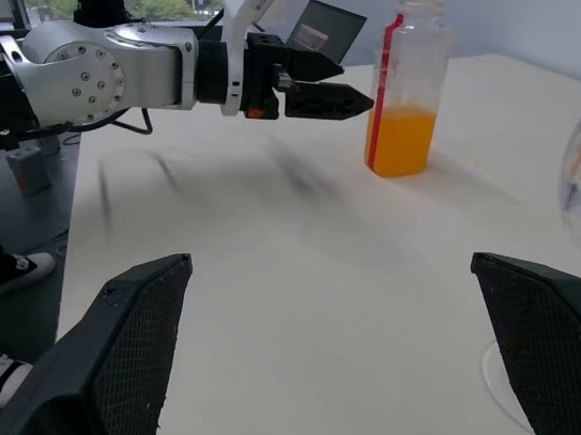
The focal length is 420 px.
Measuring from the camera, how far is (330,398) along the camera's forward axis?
0.690 feet

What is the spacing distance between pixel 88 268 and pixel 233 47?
19.4cm

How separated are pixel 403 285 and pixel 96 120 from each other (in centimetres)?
25.3

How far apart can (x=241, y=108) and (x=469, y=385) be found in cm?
26.2

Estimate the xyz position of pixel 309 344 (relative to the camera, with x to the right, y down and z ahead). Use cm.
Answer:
(1.1, 7.3, 23.9)

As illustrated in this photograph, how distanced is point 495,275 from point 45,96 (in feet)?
0.992

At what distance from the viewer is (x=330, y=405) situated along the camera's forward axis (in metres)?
0.207

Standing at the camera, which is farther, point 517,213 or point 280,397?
point 517,213

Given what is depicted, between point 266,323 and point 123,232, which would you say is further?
point 123,232

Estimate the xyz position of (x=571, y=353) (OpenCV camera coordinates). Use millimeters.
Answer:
(46, 22, 68)

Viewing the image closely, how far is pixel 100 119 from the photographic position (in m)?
0.316

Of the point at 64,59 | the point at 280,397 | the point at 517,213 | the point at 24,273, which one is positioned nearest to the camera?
the point at 280,397

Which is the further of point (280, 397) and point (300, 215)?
point (300, 215)

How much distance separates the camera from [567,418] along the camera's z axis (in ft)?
0.224

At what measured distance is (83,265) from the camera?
0.977 feet

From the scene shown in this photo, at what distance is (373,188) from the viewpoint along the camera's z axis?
0.390 metres

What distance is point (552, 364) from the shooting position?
0.238 feet

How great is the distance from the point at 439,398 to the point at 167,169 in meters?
0.317

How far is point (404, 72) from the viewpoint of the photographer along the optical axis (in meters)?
0.354

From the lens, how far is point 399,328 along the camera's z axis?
0.250 meters

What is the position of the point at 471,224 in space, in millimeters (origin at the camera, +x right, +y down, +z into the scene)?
(148, 6, 344)

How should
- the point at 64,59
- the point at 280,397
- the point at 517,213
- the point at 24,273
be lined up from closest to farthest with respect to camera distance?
the point at 280,397 → the point at 64,59 → the point at 517,213 → the point at 24,273

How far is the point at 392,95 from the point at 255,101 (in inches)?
4.64
